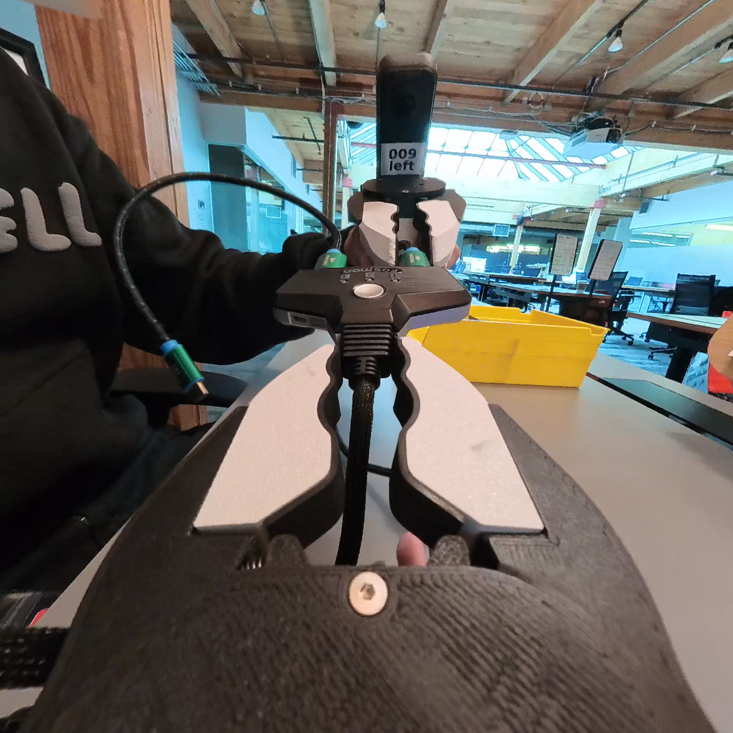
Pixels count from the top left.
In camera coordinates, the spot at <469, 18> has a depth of 3514mm.
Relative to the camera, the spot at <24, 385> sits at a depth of 229mm.
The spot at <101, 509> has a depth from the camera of 275mm.
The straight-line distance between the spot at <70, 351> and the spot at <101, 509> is 136mm.
